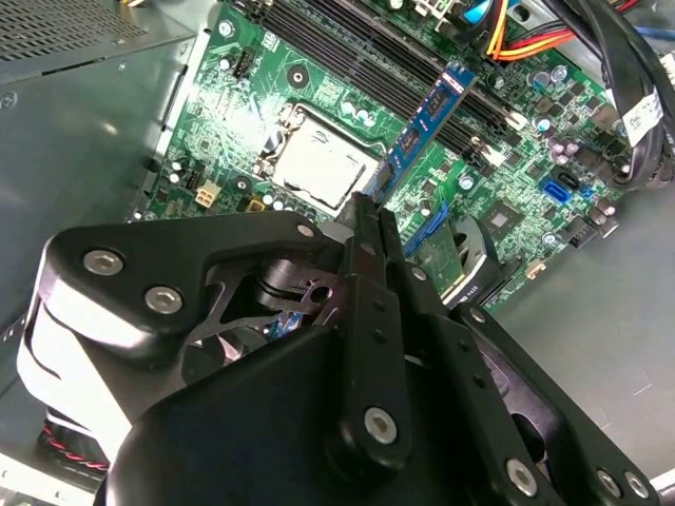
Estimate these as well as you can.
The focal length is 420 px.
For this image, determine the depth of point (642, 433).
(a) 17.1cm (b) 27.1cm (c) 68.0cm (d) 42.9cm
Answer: a
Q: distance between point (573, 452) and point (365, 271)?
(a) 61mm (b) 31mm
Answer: a
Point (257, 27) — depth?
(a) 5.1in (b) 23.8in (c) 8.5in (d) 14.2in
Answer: c
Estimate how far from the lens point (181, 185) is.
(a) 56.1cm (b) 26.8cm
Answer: b
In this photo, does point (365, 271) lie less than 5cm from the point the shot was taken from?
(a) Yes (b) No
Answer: b
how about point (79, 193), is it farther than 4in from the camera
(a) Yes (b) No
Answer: a
